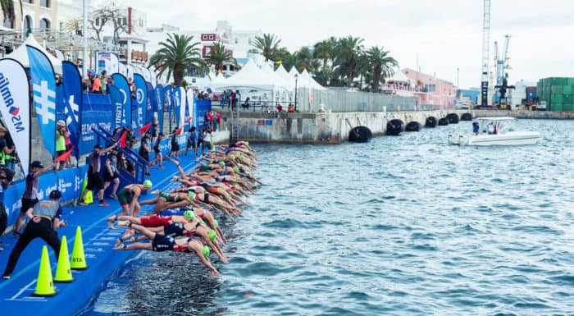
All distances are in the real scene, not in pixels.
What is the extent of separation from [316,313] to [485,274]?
559 cm

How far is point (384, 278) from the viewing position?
1650 cm

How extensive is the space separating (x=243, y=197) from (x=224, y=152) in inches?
403

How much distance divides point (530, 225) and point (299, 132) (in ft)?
112

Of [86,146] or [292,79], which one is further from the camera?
[292,79]

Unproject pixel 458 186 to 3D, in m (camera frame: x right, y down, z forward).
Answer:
(8.94, 1.49, 36.12)

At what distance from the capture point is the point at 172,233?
14898 mm

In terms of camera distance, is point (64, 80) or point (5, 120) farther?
point (64, 80)

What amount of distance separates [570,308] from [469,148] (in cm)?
4786

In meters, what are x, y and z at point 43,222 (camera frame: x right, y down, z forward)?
(-4.28, 1.13, 12.22)

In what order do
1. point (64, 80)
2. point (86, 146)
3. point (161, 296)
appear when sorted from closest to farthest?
point (161, 296), point (64, 80), point (86, 146)

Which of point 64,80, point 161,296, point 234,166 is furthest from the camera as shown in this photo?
point 234,166

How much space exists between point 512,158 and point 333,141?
47.9ft

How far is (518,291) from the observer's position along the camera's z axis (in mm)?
15750

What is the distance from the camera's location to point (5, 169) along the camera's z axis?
15156 mm

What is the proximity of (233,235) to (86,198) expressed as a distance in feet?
14.3

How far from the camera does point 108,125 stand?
25.9 m

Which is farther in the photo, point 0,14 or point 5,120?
point 0,14

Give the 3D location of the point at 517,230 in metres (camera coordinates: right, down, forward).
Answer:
(7.86, 2.46, 23.62)

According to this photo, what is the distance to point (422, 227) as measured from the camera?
23.4 m

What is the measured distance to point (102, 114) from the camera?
83.0 ft

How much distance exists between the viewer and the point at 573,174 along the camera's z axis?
44750mm

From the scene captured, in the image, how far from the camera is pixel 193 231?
1523cm
